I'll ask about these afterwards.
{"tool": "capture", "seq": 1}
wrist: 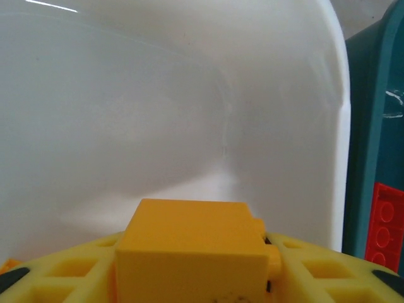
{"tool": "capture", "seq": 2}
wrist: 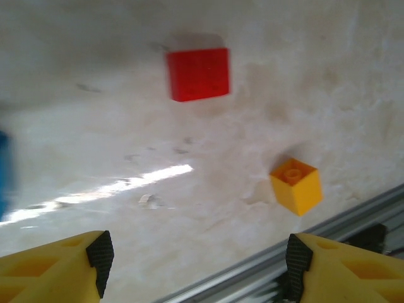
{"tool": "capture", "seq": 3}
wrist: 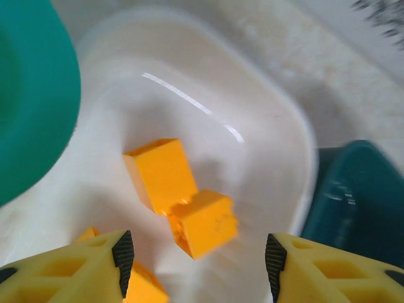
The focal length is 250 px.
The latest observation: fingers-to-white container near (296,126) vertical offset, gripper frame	1.5 cm up
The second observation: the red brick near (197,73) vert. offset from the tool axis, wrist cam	4.7 cm up
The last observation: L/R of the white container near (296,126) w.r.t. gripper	right
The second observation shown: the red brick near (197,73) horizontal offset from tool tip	0.2 cm to the left
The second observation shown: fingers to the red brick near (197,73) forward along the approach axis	9.9 cm
